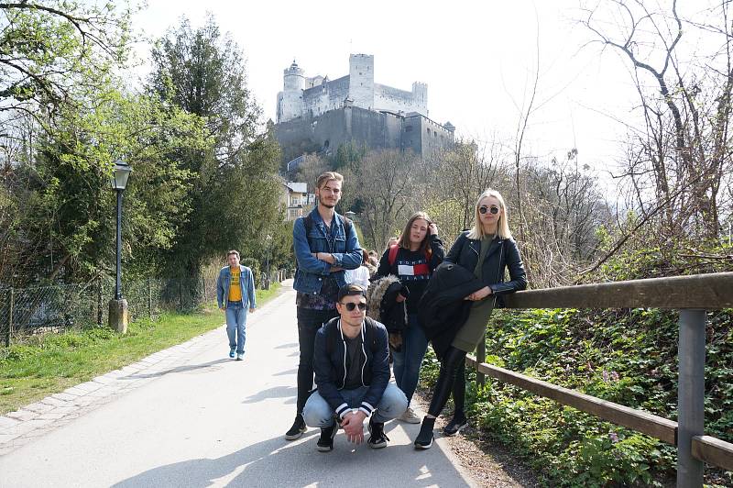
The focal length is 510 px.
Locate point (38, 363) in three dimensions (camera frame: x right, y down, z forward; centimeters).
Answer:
(-521, 190, 809)

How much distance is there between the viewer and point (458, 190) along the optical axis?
13.5 meters

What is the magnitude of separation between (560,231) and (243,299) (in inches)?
223

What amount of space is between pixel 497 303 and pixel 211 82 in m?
18.4

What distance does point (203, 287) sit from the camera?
69.5ft

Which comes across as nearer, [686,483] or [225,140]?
[686,483]

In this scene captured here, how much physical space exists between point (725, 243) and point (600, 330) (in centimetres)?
141

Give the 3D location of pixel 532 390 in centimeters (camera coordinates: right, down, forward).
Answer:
(122, 107, 374)

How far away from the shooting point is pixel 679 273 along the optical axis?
4.56 m

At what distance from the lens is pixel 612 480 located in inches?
113

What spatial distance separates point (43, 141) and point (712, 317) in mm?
13172

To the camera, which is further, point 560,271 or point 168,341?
point 168,341

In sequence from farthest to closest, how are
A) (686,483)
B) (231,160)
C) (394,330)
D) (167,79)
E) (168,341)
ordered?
(231,160) → (167,79) → (168,341) → (394,330) → (686,483)

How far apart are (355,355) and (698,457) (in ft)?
7.14

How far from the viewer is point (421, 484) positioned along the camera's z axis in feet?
10.4

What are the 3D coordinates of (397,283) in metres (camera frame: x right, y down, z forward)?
(0.27, 0.35, 4.49)

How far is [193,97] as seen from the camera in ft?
64.8

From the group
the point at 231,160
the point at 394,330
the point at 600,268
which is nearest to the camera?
the point at 394,330

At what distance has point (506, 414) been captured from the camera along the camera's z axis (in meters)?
4.12

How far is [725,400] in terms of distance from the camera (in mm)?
3250

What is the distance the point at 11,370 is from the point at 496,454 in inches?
294

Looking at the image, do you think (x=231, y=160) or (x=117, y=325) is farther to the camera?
(x=231, y=160)

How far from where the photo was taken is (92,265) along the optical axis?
12.7 m
